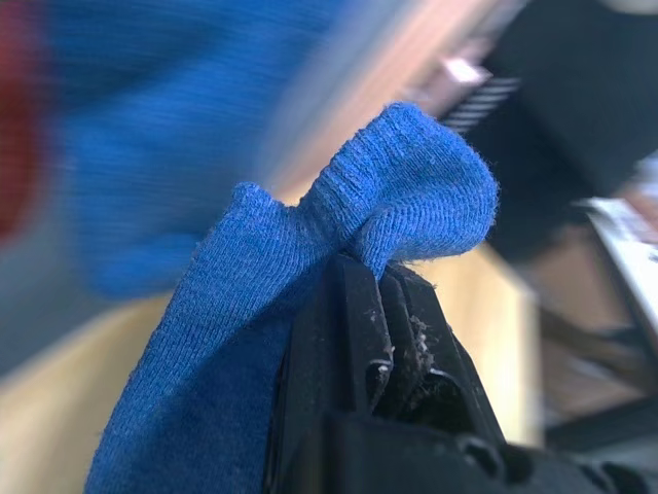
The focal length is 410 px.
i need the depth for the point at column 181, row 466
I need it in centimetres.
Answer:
8.5
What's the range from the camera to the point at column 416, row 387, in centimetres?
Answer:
6.3
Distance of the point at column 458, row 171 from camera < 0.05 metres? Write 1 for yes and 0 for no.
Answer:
0
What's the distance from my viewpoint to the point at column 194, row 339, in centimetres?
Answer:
9.3
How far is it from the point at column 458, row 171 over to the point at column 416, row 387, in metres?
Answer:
0.054
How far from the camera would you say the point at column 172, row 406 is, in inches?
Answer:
3.5
